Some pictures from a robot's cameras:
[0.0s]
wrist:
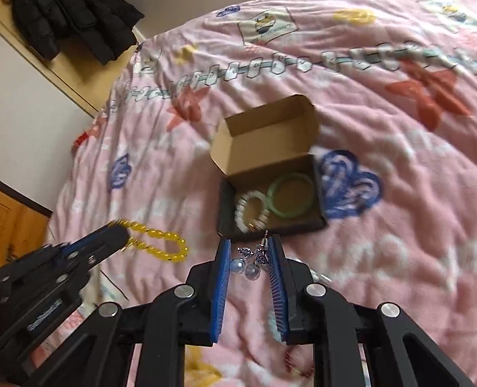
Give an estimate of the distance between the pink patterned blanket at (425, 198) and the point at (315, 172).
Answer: 15.7 centimetres
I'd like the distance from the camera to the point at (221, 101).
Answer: 52.9 centimetres
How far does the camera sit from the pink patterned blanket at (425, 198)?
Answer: 25.5 centimetres
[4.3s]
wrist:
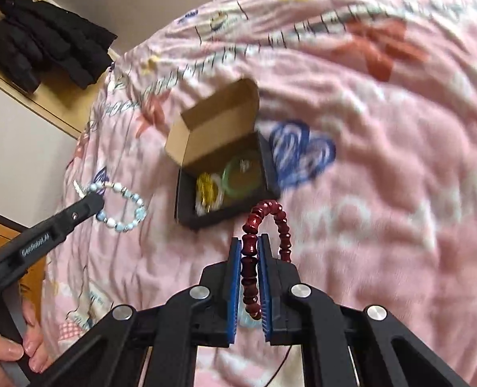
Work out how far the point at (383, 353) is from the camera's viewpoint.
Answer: 4.9 centimetres
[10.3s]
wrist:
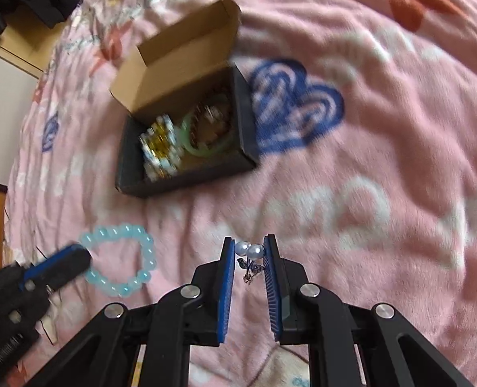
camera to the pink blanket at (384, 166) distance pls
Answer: 17.0 centimetres
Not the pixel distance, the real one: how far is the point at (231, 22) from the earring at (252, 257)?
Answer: 26.6 centimetres
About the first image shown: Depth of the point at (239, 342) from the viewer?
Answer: 30.4 centimetres
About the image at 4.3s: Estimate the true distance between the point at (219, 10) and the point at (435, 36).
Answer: 66.1 centimetres
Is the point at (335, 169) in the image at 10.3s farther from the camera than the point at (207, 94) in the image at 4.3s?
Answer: nope
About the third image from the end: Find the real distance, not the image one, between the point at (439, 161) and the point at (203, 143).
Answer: 43.7 centimetres
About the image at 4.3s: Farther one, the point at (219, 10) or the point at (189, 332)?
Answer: the point at (219, 10)
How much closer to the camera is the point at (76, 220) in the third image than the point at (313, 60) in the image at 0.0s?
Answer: 13.3 centimetres
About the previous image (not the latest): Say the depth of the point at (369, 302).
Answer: 21.0 centimetres
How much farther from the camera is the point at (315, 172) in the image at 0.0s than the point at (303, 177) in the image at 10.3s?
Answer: 12.7 centimetres
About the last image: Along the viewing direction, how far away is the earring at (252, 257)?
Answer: 11.7 centimetres
